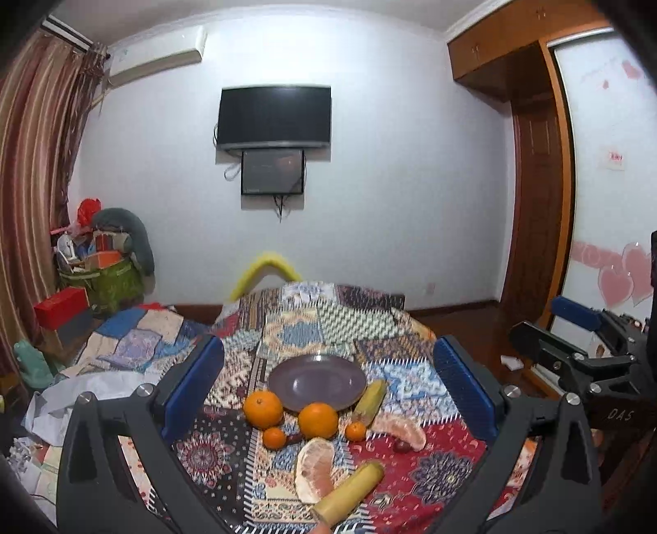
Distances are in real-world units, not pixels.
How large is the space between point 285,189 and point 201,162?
626mm

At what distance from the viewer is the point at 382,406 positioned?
401 millimetres

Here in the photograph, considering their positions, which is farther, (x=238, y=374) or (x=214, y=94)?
(x=214, y=94)

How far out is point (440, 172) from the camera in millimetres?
1718

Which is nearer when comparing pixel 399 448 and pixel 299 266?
pixel 399 448

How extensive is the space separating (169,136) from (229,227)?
823 millimetres

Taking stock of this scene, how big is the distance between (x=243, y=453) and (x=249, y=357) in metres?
0.281

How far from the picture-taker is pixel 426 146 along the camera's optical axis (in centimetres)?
164.8

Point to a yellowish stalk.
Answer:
(349, 495)

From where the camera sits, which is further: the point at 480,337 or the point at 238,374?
the point at 480,337

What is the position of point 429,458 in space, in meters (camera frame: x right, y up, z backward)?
(0.145, -0.281, -0.265)

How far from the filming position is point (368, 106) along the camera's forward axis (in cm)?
150.8

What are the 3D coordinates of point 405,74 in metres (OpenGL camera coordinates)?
(0.589, 1.463, -1.469)

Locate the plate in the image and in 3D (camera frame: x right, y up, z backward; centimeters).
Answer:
(316, 382), at (-2.6, -24.0, -47.5)

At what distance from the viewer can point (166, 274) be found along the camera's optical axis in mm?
1559

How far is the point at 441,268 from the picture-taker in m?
1.940

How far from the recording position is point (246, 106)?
131.7 centimetres

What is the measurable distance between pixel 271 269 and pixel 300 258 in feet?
0.689

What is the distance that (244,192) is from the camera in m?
1.465
